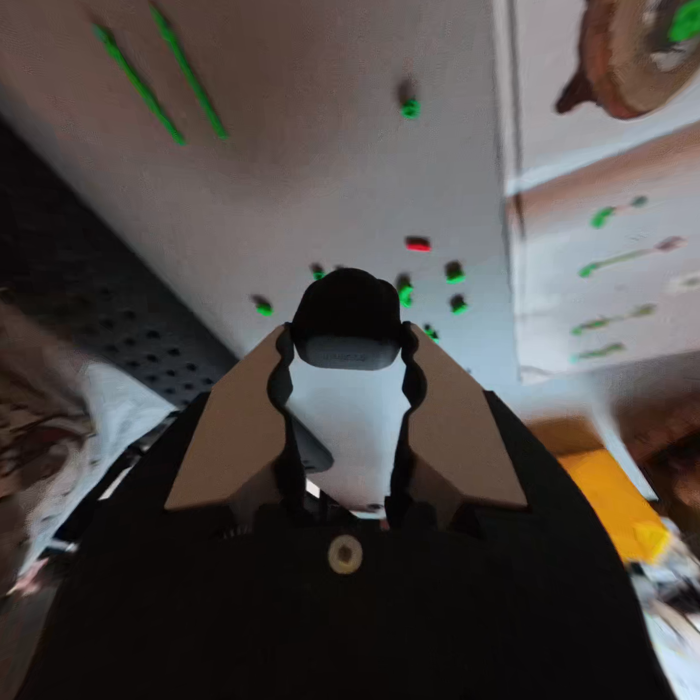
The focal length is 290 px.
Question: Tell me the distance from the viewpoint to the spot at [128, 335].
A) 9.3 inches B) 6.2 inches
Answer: A) 9.3 inches

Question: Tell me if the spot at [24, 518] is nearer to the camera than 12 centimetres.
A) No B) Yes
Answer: A) No

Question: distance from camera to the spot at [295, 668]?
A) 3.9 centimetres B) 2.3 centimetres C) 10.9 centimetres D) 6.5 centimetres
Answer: A) 3.9 centimetres

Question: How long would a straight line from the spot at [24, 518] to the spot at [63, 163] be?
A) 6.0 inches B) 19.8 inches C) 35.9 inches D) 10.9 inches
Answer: D) 10.9 inches

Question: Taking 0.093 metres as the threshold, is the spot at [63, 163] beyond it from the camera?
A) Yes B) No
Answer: A) Yes

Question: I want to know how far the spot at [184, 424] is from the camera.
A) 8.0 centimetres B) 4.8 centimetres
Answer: A) 8.0 centimetres

